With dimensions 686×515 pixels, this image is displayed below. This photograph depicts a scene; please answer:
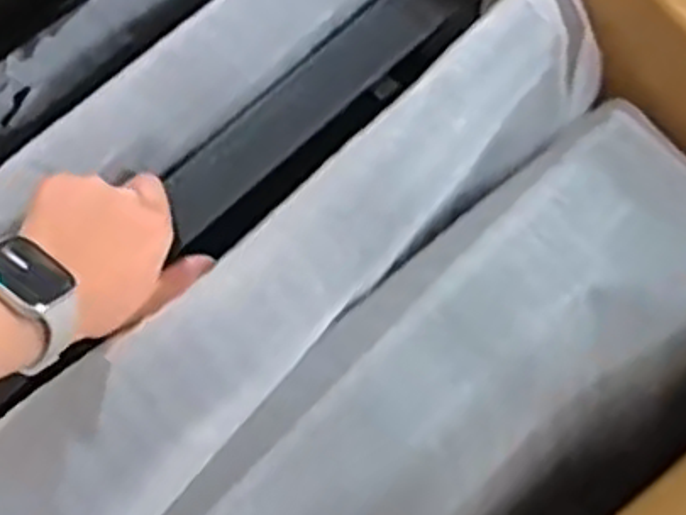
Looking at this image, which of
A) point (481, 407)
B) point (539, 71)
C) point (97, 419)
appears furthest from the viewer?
point (539, 71)

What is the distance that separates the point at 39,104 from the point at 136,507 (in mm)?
328

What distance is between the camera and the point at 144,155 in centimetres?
60.8

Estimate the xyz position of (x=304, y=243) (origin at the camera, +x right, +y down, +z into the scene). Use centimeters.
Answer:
(-2.2, -0.7, 54.4)

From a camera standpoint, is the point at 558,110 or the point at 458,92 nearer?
the point at 458,92

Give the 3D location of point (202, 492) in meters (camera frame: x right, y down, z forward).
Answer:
(-0.074, 0.124, 0.509)

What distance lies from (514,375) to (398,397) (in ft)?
0.24

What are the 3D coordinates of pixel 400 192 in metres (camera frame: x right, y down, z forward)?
(0.031, -0.036, 0.565)

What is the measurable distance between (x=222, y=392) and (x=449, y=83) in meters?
0.22

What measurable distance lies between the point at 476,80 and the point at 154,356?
24.6 cm

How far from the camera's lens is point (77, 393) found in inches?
19.83

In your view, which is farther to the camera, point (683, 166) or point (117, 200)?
point (683, 166)

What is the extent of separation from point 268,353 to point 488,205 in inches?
7.09

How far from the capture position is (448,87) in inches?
22.81

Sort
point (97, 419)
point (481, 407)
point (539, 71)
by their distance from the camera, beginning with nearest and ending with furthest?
point (97, 419), point (481, 407), point (539, 71)

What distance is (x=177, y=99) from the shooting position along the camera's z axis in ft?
2.00

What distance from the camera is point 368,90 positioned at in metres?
0.62

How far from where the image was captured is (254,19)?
0.63 metres

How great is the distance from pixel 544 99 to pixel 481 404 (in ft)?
0.66

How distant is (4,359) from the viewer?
0.46 m

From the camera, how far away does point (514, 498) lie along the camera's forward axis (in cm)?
61.6

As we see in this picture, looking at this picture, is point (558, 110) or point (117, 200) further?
point (558, 110)

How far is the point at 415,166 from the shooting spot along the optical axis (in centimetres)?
56.8
